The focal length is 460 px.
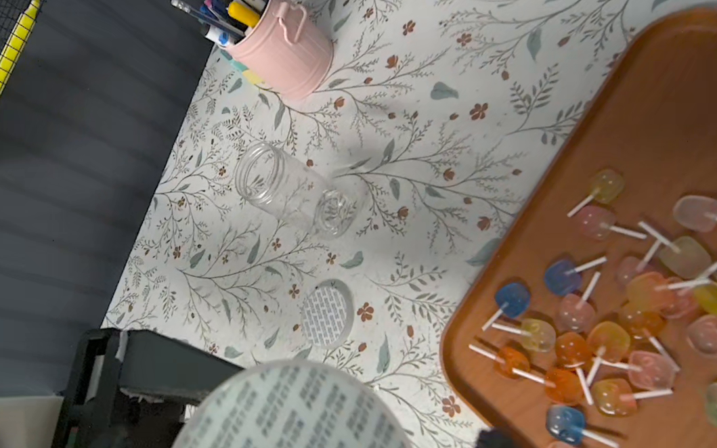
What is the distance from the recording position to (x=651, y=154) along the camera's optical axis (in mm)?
337

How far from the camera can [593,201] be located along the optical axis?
13.74 inches

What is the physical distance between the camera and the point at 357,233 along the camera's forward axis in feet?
1.520

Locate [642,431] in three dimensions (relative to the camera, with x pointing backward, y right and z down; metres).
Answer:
(-0.299, 0.167, 0.114)

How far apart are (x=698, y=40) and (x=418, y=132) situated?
0.215 metres

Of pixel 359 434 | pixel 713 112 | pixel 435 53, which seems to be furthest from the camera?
pixel 435 53

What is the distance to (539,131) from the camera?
390 millimetres

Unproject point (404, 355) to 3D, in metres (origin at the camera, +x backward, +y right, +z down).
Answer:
(-0.400, 0.036, 0.103)

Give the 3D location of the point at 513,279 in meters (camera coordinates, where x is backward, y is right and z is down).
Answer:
(-0.363, 0.115, 0.038)

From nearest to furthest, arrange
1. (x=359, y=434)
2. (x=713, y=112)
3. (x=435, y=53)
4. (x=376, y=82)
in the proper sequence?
(x=359, y=434), (x=713, y=112), (x=435, y=53), (x=376, y=82)

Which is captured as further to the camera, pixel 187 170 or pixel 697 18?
pixel 187 170

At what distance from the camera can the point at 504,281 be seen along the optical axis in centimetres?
36.7

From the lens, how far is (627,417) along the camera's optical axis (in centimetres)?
30.4

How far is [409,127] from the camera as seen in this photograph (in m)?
0.465

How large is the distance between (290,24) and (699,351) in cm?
43.8

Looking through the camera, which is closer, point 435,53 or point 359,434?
point 359,434

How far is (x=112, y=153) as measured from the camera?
70.0cm

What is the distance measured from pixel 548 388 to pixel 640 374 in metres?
0.054

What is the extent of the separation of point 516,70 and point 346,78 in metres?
0.198

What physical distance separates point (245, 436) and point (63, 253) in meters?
0.730

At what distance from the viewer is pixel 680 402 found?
0.962 feet

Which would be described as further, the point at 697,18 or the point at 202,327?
the point at 202,327

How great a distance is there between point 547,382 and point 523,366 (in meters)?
0.019
